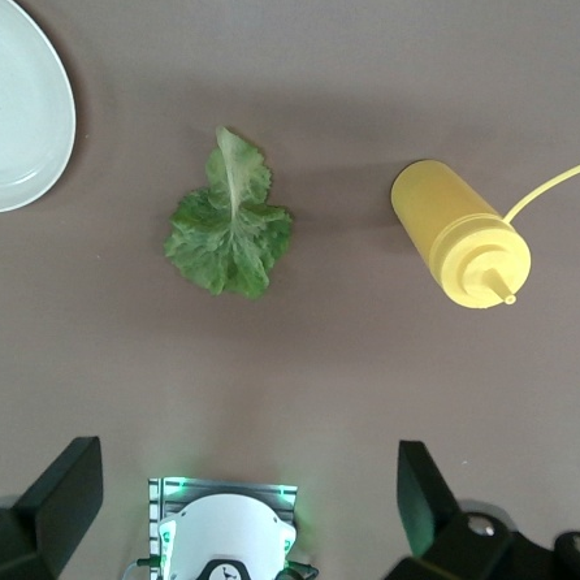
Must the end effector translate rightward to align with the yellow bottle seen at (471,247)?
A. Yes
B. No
A.
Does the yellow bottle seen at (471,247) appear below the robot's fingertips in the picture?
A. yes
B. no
B.
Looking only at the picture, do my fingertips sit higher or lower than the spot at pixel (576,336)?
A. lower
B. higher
A.
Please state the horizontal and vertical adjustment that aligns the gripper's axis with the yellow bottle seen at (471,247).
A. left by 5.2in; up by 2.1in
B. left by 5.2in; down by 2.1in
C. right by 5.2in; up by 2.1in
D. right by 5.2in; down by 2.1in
C.
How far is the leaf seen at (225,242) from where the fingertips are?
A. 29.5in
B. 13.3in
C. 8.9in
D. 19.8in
B.
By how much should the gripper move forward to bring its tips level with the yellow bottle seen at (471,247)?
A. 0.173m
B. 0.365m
A.
